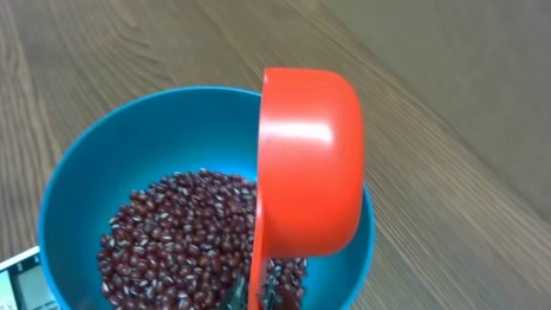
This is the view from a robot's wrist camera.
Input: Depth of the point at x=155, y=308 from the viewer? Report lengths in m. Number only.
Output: 0.20
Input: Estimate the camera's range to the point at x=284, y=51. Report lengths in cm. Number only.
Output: 47
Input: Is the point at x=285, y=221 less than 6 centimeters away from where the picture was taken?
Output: no
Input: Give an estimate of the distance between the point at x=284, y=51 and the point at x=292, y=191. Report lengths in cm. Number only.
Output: 39
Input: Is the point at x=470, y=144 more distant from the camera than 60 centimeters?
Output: no
